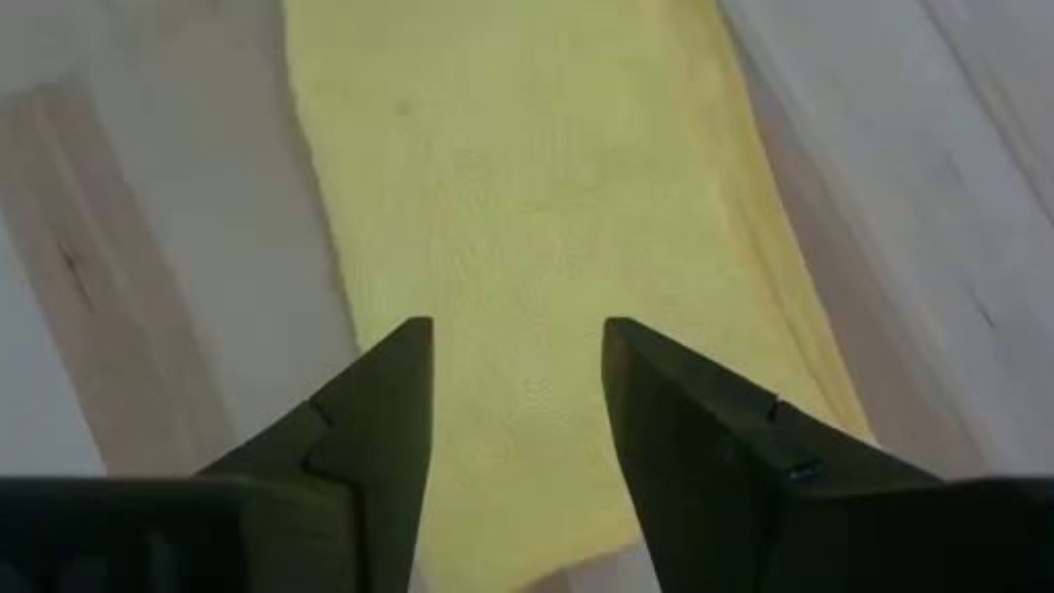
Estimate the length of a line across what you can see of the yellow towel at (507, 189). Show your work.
Real size ≈ 15.4 cm
Endpoints: (335, 237), (752, 122)
Apparent size = √((752 - 335)² + (237 - 122)²) = 433 px
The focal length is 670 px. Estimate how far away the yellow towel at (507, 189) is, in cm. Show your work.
Distance from the camera = focal length · real size / apparent size = 670 · 15.4 / 433 = 23.8 cm
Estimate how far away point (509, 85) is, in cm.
23.4
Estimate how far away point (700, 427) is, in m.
0.07
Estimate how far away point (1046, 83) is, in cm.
25.8
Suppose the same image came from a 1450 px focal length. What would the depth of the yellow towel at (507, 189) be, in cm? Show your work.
Distance from the camera = focal length · real size / apparent size = 1450 · 15.4 / 433 = 51.6 cm
